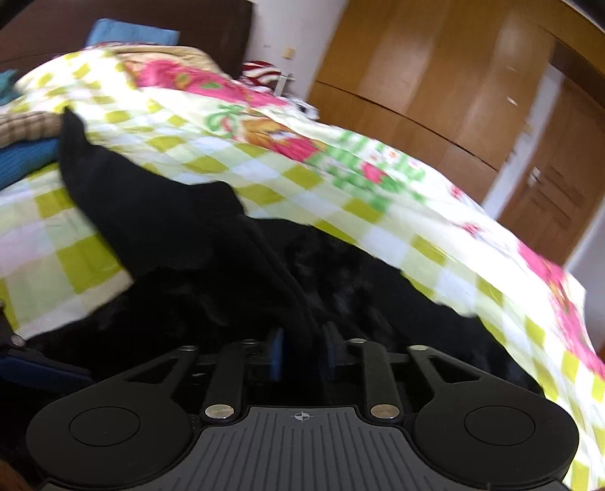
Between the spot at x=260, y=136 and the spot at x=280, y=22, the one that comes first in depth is the spot at x=260, y=136.
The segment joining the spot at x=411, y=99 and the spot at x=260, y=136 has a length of 69.5 inches.
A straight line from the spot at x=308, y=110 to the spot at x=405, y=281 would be 62.3 inches long.
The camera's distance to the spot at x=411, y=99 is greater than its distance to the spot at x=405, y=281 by 56.2 inches.
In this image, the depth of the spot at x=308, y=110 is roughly 61.4 inches.
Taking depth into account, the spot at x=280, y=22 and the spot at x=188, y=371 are 81.2 inches apart.
